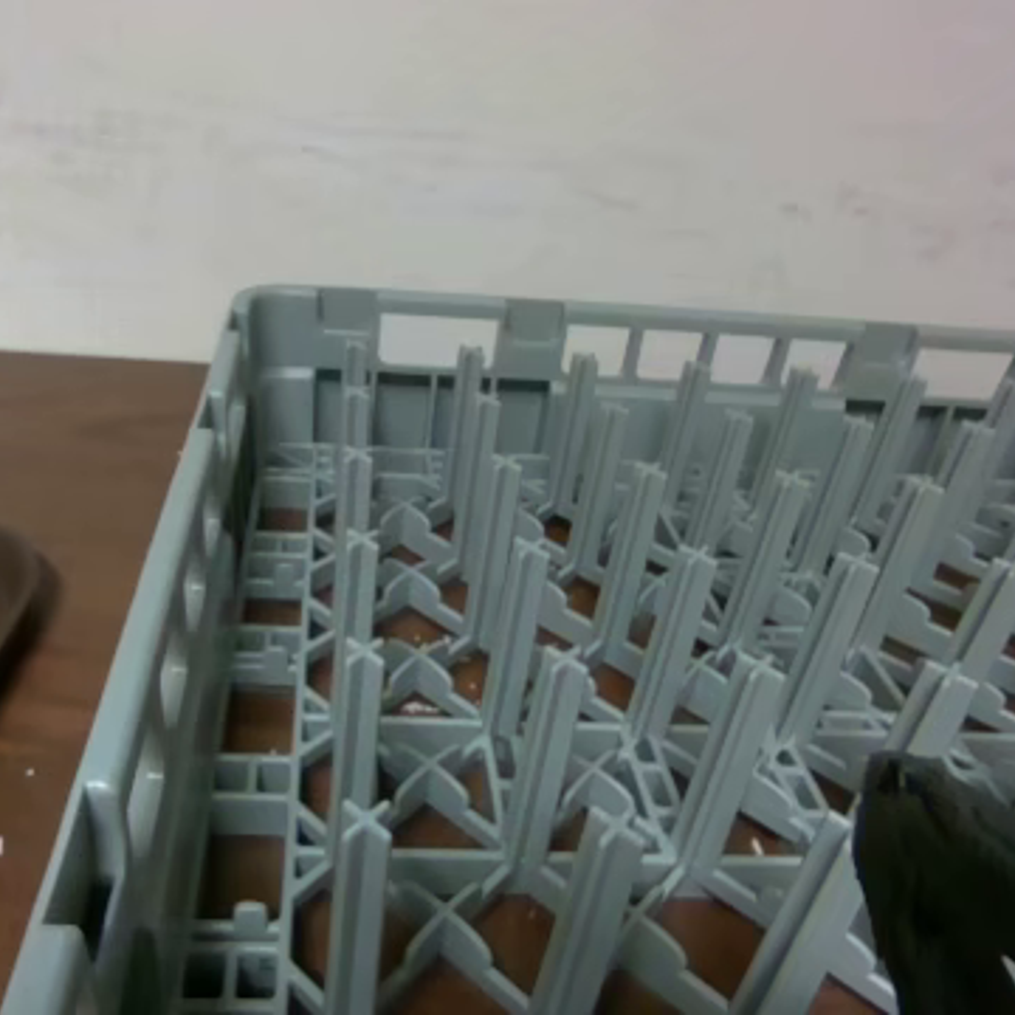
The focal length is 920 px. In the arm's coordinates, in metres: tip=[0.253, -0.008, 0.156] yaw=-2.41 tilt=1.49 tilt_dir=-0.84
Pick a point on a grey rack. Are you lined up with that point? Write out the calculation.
Grey rack: pixel (658, 644)
Going straight down, the gripper lands: below the picture
Gap right in the picture ≈ 0.096 m
Gap up in the picture ≈ 0.182 m
Picture right, in the arm's axes = (cos(yaw), sin(yaw)) = (cos(-2.41), sin(-2.41)) = (-0.744, -0.668)
Picture up, in the arm's axes = (-sin(yaw), cos(yaw)) = (0.668, -0.744)
Move = gap right * picture right + gap up * picture up = 0.096 * (-0.744, -0.668) + 0.182 * (0.668, -0.744) = (0.050, -0.200) m
Target = tip + move = (0.253, -0.008) + (0.050, -0.200) = (0.303, -0.208) m
Length of the move = sqrt(0.050^2 + (-0.200)^2) = 0.206 m
Lined up (within 0.02 m)? 0.206 >= 0.02, so no
